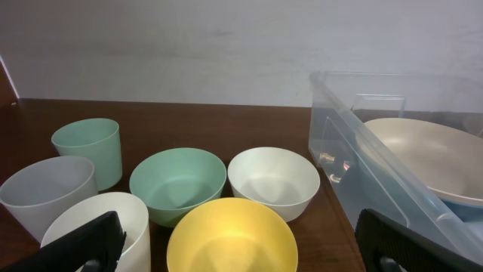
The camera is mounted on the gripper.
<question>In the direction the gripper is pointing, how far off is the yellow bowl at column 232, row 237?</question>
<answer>13.2 cm.</answer>
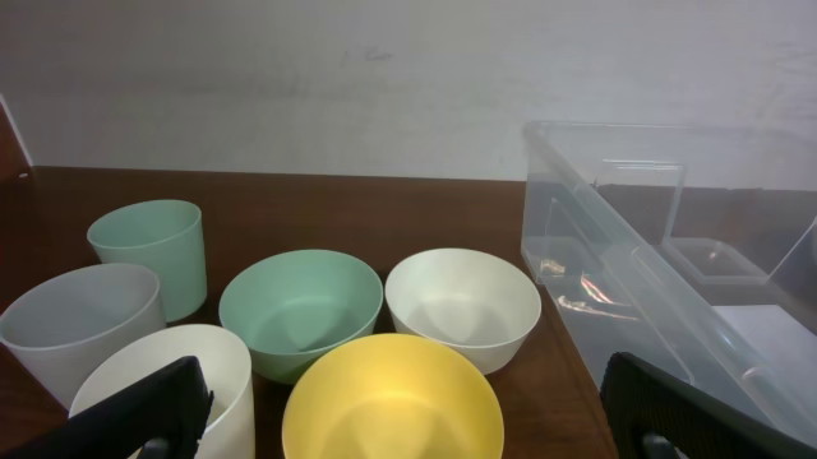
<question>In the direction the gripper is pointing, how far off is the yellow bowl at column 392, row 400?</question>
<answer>13.2 cm.</answer>
